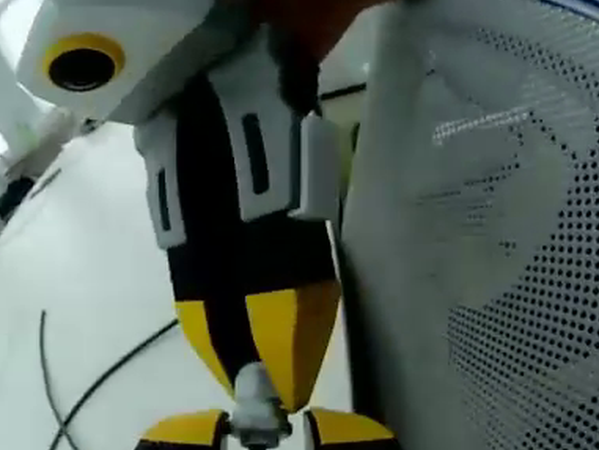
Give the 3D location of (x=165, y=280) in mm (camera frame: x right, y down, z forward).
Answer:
(-156, 64, 364)

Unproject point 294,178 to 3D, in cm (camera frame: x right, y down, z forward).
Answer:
(-0.1, -1.3, 9.5)

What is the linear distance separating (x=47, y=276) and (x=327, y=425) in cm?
62.2

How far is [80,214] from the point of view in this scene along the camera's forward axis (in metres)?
0.609

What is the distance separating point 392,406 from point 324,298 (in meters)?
0.159

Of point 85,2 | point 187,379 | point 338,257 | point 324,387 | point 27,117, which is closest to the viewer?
point 85,2

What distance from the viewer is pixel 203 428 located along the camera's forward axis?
0.271ft

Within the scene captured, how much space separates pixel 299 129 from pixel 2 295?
831 millimetres

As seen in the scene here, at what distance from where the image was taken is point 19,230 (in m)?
0.768

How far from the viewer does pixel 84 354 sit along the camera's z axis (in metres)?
0.320

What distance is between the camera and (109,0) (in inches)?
2.59

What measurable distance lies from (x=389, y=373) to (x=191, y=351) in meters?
0.181

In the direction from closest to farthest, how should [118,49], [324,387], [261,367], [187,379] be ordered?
[118,49], [261,367], [324,387], [187,379]

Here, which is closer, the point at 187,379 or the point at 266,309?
the point at 266,309

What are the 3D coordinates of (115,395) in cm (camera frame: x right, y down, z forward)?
(-18.6, 17.2, 26.8)

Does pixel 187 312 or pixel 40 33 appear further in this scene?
pixel 187 312

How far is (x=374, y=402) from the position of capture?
0.721 feet

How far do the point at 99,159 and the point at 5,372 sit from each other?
662 mm

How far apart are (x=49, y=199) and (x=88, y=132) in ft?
1.743

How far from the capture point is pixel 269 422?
0.097 m

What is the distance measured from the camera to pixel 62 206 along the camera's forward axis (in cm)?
70.2

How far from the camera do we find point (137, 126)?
13.8 centimetres

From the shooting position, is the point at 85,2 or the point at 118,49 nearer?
the point at 85,2
